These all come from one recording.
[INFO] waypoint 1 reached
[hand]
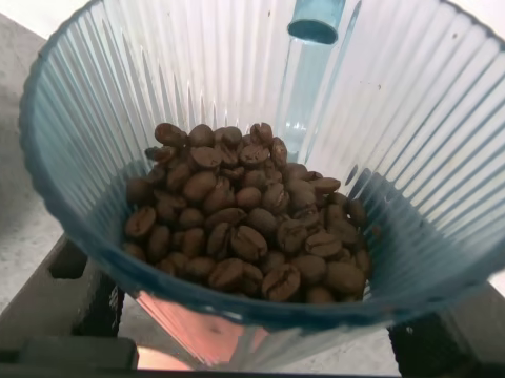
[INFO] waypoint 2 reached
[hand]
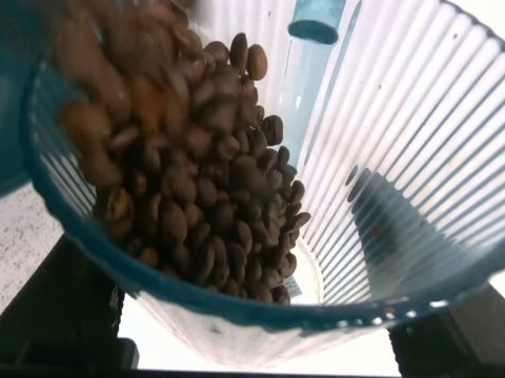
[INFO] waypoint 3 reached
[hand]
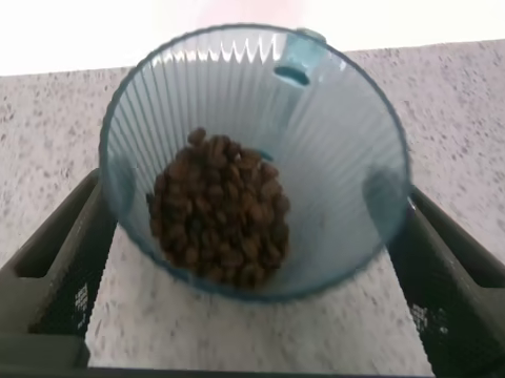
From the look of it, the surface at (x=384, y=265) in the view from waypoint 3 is 19.8 cm from the camera.
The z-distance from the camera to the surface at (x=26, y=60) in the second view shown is 11.1 cm.
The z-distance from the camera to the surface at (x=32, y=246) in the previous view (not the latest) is 24.5 cm.
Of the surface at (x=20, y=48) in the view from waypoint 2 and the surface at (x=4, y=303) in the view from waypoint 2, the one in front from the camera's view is the surface at (x=20, y=48) in the view from waypoint 2.
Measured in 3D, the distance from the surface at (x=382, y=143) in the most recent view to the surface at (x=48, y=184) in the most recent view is 17.4 cm.
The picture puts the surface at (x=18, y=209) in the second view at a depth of 21.3 cm.
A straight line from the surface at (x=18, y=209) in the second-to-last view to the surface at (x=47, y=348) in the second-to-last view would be 19.5 cm long.
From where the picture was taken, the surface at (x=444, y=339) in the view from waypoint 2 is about 7.9 cm away.
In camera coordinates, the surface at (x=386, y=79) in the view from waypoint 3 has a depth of 25.4 cm.
